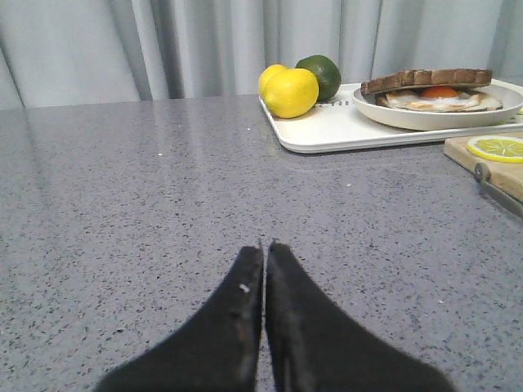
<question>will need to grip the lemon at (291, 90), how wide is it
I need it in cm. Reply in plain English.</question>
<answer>Something like 7.5 cm.</answer>
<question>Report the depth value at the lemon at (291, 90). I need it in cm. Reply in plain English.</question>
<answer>It's 51.2 cm away.</answer>
